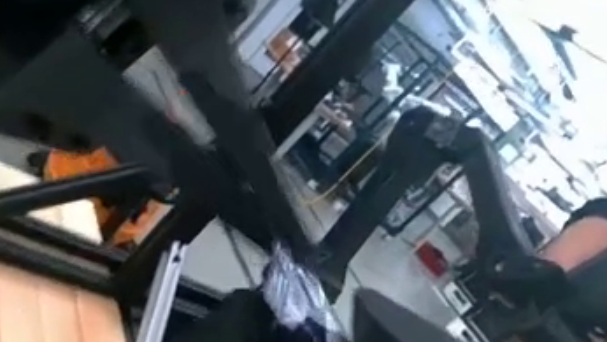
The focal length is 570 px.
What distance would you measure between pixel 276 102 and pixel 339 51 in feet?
0.261

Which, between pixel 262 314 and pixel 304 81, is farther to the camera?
pixel 304 81

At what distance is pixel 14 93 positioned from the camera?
125 mm

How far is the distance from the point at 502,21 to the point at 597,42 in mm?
743

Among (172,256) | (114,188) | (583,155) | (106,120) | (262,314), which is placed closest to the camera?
(262,314)

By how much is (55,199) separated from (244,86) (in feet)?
1.514

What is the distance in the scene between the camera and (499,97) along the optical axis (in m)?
4.794

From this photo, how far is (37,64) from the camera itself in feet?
0.407

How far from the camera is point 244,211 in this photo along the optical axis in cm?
13.7

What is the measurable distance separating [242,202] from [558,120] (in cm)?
470.6

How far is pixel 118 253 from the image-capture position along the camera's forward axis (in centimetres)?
68.4

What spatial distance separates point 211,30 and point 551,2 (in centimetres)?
475.4

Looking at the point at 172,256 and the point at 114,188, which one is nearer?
the point at 114,188

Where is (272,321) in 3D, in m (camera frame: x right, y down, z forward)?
(-0.006, 0.027, 0.098)

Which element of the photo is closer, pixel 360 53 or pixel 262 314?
pixel 262 314

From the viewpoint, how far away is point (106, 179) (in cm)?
54.4

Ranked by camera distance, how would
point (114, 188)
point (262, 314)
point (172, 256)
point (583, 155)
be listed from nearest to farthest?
point (262, 314)
point (114, 188)
point (172, 256)
point (583, 155)

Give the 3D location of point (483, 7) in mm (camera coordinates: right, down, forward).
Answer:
(1430, -1302, 4829)

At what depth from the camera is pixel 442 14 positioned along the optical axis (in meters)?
4.961

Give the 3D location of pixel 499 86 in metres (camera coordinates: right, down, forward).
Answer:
(1.554, -0.665, 4.778)

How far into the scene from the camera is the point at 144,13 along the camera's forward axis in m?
0.127

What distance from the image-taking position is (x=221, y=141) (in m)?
0.134

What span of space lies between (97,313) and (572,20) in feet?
14.503
